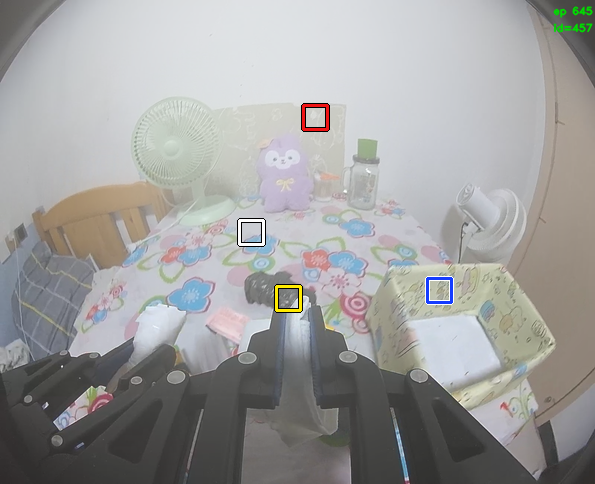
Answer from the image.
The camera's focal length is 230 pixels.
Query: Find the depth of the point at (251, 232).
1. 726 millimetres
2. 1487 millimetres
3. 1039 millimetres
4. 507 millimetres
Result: 4
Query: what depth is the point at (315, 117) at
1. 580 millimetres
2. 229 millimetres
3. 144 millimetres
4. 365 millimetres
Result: 1
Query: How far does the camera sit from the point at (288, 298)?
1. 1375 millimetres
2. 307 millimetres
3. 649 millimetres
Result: 2
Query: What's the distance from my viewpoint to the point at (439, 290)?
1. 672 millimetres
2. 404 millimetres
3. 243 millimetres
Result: 3
